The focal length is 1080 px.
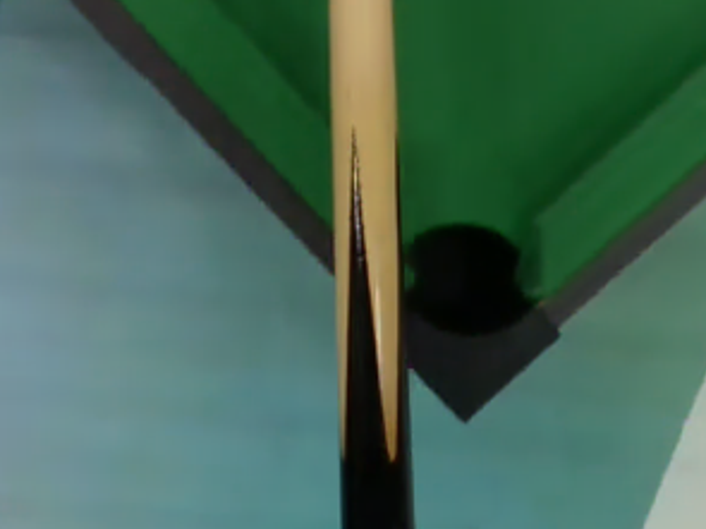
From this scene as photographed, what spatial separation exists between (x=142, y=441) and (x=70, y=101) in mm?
121

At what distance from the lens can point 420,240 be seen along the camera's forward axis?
0.327 metres

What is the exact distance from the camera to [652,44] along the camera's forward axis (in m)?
0.317

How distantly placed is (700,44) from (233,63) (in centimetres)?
13.6

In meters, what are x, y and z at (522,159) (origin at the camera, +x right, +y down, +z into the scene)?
(0.051, -0.031, 0.320)

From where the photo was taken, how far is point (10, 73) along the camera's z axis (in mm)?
374

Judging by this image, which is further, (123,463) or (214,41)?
(123,463)

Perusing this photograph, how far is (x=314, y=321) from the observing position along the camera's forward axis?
0.380 m

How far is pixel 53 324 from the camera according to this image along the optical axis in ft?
1.250

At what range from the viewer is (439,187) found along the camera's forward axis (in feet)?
1.053

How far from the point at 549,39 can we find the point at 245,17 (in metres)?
0.089

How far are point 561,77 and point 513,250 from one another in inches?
2.08

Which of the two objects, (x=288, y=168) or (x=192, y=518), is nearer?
(x=288, y=168)

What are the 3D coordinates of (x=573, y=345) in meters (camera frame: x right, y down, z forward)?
(0.078, 0.029, 0.380)

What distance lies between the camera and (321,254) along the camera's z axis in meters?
0.305

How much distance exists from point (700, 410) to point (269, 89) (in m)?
0.195

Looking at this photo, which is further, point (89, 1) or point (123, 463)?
point (123, 463)

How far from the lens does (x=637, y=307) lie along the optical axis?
37.9cm

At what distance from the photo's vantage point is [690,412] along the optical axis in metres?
0.382

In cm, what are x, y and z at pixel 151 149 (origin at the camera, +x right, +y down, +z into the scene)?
(-6.9, -4.0, 37.6)

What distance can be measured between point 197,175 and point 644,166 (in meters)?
0.155
